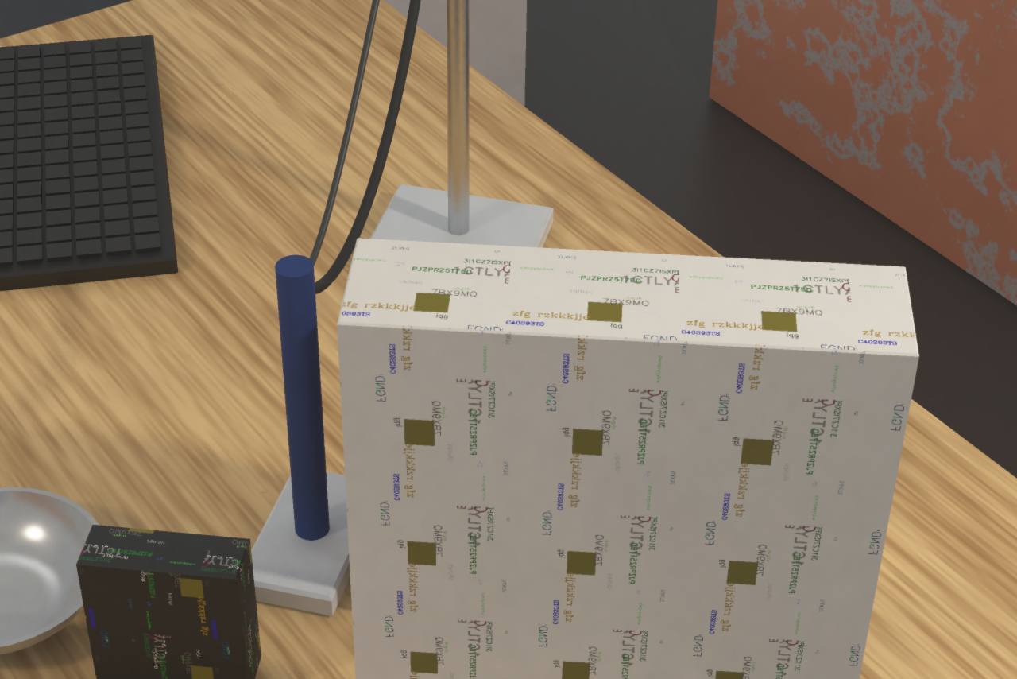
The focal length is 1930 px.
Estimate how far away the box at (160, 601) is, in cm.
94.3
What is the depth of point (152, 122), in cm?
138.6
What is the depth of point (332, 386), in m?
1.176
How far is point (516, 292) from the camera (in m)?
0.740
